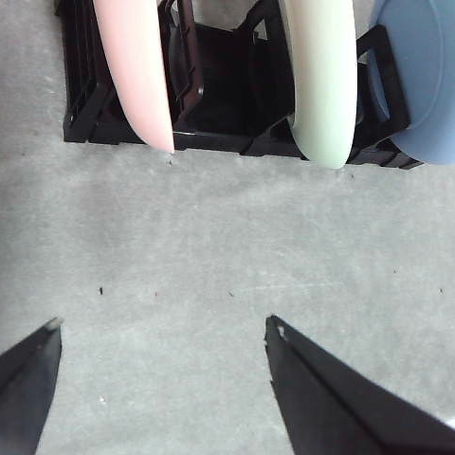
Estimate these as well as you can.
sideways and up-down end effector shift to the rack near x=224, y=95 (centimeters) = 5.2 to the right, then 4.7 up
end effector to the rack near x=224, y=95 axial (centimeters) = 30.0
